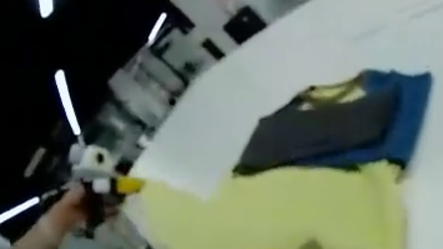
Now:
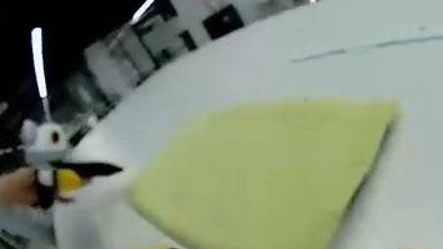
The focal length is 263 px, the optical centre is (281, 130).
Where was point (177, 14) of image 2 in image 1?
[195, 25]
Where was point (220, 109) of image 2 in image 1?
[290, 94]
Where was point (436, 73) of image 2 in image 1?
out of view
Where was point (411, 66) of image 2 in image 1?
[434, 30]
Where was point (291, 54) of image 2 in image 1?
[334, 38]
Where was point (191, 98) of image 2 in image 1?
[253, 93]
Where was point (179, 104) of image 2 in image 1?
[242, 101]
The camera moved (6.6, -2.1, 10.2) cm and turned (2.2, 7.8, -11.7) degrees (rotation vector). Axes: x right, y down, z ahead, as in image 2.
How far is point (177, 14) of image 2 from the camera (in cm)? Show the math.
Same point in image 1: (195, 25)
Lens distortion: too large to triangulate
Depth ≈ 296.0 cm
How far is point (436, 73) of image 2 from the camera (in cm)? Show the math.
Same point in image 1: out of view, so can't triangulate
Depth ≈ 26.2 cm
